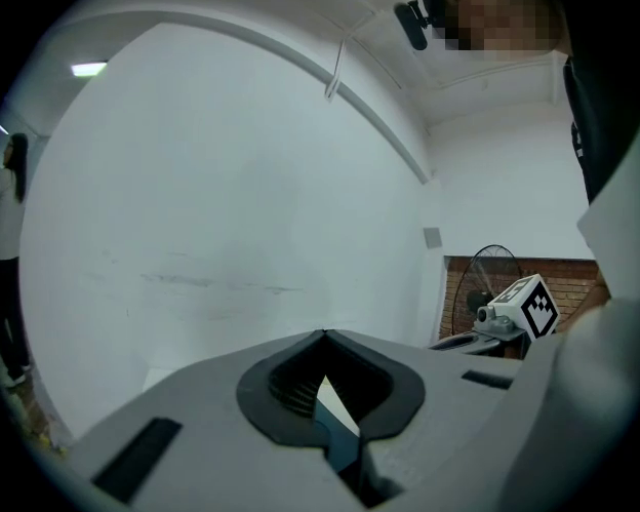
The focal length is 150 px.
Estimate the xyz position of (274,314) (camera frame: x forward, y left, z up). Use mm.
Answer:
(501, 156, -201)

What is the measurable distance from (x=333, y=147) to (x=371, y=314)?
89.2cm

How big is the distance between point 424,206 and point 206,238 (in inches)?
66.17

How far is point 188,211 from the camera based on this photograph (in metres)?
0.343

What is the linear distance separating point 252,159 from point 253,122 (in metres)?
0.156

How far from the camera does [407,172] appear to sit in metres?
1.107

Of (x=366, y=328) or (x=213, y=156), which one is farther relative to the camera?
(x=366, y=328)

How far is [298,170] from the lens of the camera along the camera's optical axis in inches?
21.16

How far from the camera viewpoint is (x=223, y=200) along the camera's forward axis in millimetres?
397

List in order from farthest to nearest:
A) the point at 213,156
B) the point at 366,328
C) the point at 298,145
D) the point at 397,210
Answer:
the point at 397,210, the point at 366,328, the point at 298,145, the point at 213,156

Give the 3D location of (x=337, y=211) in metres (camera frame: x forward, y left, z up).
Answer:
(0.653, -0.078, 0.192)

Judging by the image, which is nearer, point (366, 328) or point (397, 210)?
point (366, 328)

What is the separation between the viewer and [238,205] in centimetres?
42.5

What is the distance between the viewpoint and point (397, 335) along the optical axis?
1045 mm

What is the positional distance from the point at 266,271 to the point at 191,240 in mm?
240

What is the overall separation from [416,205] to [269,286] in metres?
1.355

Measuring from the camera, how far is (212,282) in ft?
1.279

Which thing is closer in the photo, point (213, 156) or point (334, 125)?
point (213, 156)

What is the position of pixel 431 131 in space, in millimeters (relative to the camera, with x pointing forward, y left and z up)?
(1424, -1452, 1626)

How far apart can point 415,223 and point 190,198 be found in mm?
1447

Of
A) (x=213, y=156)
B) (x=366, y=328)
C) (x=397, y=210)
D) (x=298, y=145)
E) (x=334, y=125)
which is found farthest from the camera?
(x=397, y=210)

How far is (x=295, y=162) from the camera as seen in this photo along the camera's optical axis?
0.528m

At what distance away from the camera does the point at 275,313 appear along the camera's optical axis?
0.503 metres
